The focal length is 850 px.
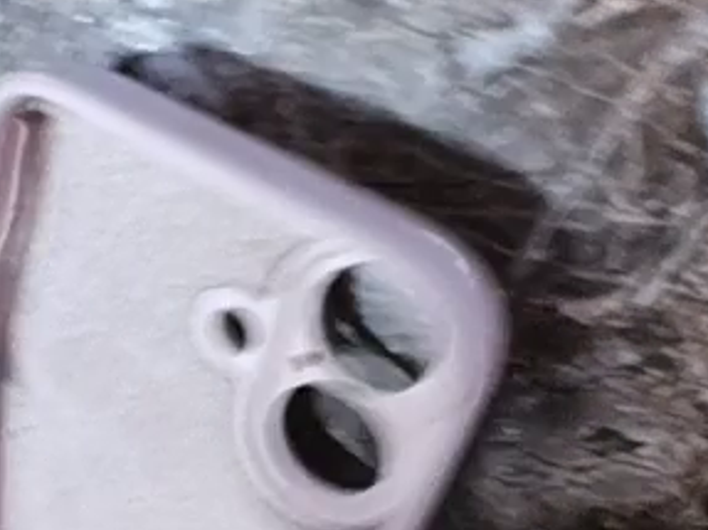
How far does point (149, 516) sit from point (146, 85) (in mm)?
72

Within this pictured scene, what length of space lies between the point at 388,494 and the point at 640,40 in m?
0.066

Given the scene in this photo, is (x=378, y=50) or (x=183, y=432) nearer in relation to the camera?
(x=378, y=50)

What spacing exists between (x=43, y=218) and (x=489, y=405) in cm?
7.4

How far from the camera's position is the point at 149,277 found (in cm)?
12.0

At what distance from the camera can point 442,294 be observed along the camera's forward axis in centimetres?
9.6

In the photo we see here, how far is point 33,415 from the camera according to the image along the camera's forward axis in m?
0.143

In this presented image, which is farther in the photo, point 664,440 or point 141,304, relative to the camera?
point 141,304

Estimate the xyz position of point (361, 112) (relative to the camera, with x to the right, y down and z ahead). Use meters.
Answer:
(0.001, -0.018, 0.099)

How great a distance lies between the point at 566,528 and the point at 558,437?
0.53 inches

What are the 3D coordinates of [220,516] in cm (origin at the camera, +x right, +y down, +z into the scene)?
(-2.1, 4.0, 12.8)

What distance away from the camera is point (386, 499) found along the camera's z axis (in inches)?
4.36

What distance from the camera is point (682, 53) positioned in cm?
8.1

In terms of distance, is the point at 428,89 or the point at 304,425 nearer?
the point at 428,89

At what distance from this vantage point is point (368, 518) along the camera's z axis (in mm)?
113

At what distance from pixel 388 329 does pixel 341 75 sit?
1.24 inches

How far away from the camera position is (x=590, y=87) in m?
0.086

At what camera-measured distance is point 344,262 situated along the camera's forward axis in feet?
0.340

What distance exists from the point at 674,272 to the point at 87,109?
0.078m

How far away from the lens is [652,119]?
84 millimetres

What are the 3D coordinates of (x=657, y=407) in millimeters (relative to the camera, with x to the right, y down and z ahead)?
(35, 17, 93)
